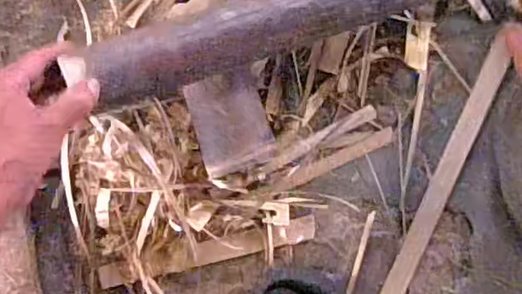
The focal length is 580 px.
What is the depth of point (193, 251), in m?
0.584
